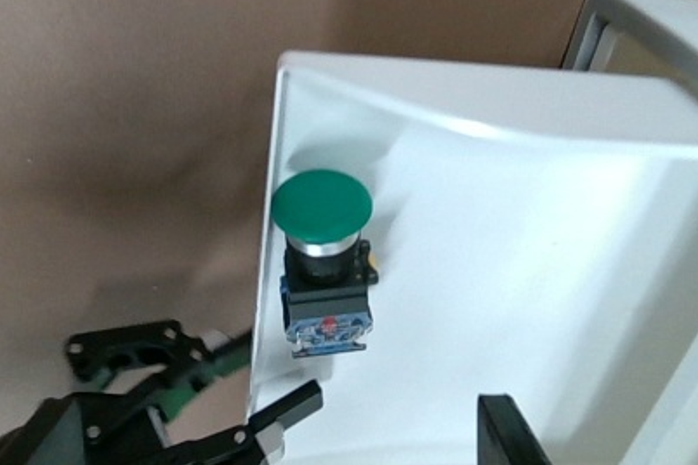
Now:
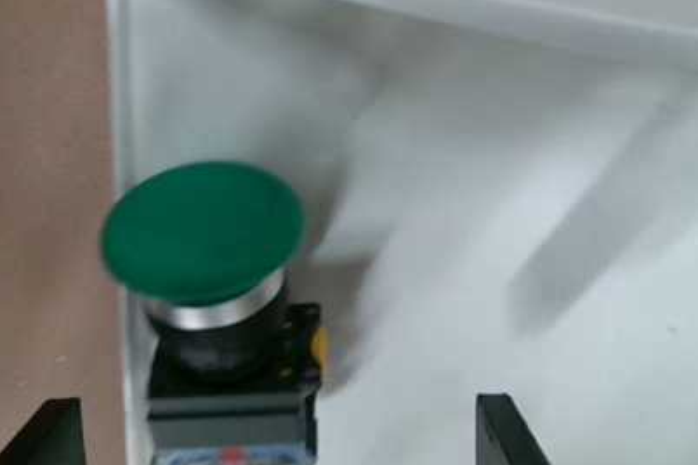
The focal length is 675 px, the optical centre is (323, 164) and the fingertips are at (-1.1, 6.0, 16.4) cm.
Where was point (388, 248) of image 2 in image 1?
[405, 209]
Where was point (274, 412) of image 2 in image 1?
[352, 296]
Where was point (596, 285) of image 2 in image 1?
[514, 226]
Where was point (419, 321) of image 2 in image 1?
[417, 245]
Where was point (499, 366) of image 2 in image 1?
[463, 270]
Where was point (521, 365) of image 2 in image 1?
[475, 268]
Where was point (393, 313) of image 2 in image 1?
[407, 242]
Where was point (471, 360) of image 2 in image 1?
[448, 267]
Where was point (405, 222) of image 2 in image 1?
[415, 196]
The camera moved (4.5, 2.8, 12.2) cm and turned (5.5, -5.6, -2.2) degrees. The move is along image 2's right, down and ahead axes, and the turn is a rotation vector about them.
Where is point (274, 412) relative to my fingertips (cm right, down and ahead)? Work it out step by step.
In image 1: (352, 296)
Lens distortion: small
Corrected for the turn = (352, 296) rotated by (-5.5, 5.6, 2.2) degrees = (414, 369)
Disparity in x = 414 - 274 = 140 px
Pixels from centre = 414 - 323 = 91 px
Depth = (focal length * move right - pixels from centre * move ahead) / disparity = (675 * 4.5 - 91 * 12.2) / 140 = (3037.5 - 1110.2) / 140 = 1927.3 / 140 = 13.8 cm
Right of the camera = (x - centre x) * depth / focal length = (274 - 323) * 13.8 / 675 = -1.0 cm
Down from the camera = (y - centre y) * depth / focal length = (412 - 164) * 13.8 / 675 = 5.1 cm
From the fingertips = (right, down, depth) - fingertips = (-1.0, 5.1, 13.8) - (-1.1, 6.0, 16.4) = (0.1, -0.9, -2.6) cm
Between the fingers? maybe
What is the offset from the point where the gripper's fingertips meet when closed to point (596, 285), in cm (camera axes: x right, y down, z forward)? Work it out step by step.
In image 1: (514, 226)
Lens distortion: small, but the point shifts too little to triangulate reliably
Depth ≈ 16.8 cm
Right of the camera = (x - centre x) * depth / focal length = (596 - 323) * 16.8 / 675 = 6.8 cm
Down from the camera = (y - centre y) * depth / focal length = (285 - 164) * 16.8 / 675 = 3.0 cm
From the fingertips = (right, down, depth) - fingertips = (6.8, 3.0, 16.8) - (-1.1, 6.0, 16.4) = (7.9, -3.0, 0.4) cm
Between the fingers? no
